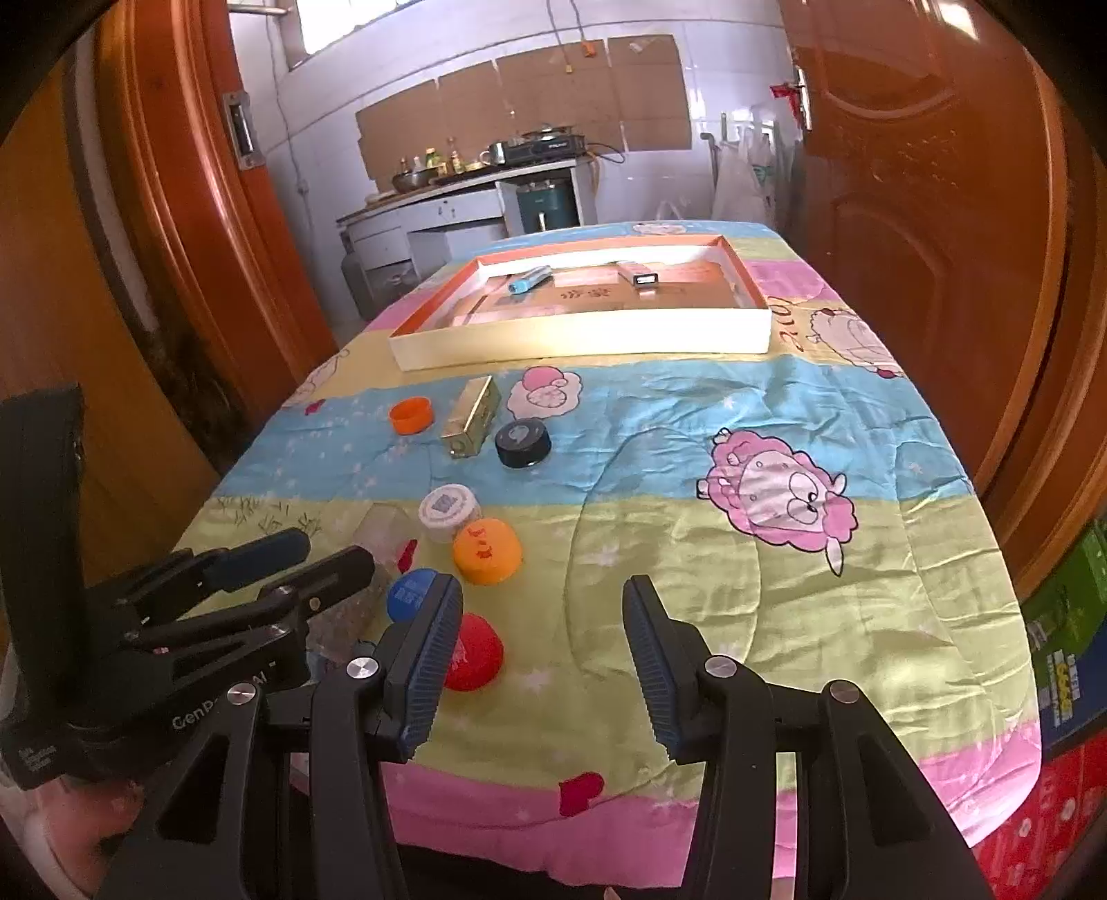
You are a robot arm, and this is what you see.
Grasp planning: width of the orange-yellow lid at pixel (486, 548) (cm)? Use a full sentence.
To fit around the orange-yellow lid at pixel (486, 548), the fingers should spread 2.9 cm.
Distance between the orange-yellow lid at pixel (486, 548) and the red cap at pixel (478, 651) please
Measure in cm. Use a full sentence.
Measured point to point, the orange-yellow lid at pixel (486, 548) and the red cap at pixel (478, 651) are 4.7 cm apart.
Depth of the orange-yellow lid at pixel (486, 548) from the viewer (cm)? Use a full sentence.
The depth of the orange-yellow lid at pixel (486, 548) is 17.8 cm.
